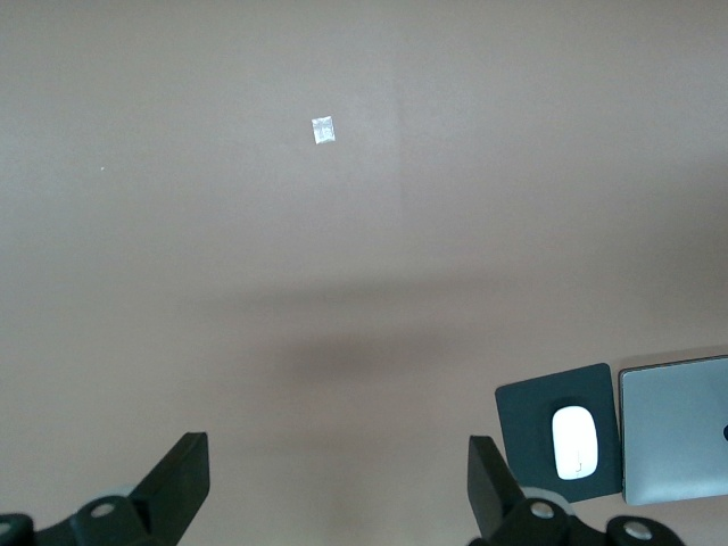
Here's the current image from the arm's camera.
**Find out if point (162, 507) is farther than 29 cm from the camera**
No.

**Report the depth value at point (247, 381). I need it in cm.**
60.2 cm.

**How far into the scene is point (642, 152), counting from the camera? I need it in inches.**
21.8 in.

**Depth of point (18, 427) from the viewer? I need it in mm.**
610 mm.

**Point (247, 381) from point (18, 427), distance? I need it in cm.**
32.9 cm.

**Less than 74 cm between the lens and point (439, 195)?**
Yes.

